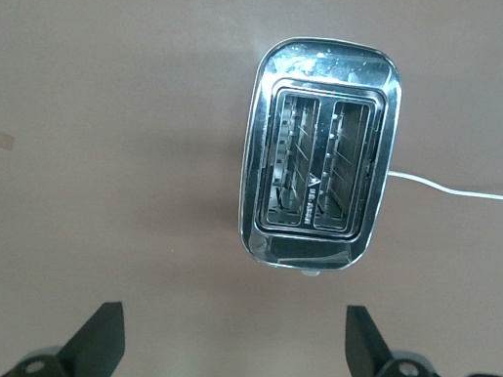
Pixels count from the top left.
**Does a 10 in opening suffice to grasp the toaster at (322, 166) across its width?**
yes

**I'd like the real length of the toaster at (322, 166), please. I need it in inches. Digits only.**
10.0

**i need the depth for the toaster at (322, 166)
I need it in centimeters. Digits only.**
40.4

